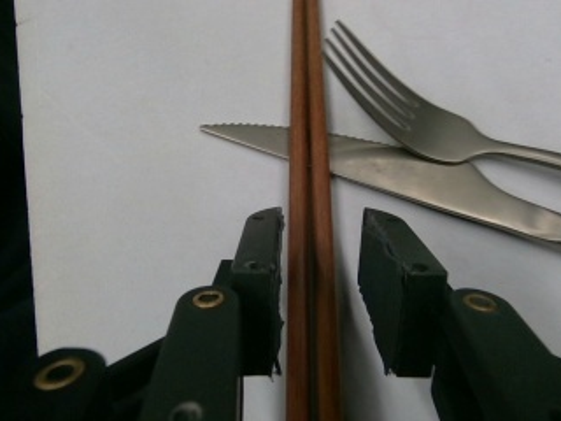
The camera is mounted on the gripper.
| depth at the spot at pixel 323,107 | 13.8 centimeters |
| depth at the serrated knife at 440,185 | 12.6 centimeters |
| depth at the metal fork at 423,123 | 13.4 centimeters |
